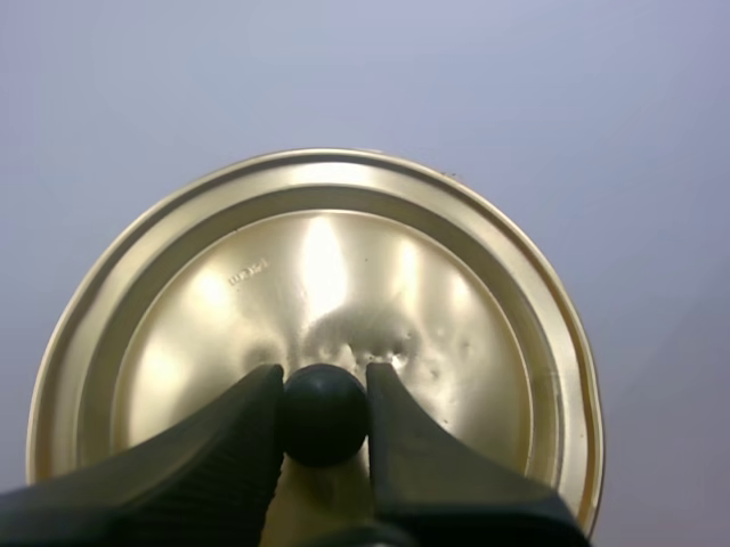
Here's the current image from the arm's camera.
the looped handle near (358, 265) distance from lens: not in view
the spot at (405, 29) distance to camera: 35.4 centimetres
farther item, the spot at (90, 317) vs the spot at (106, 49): the spot at (106, 49)
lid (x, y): (398, 295)
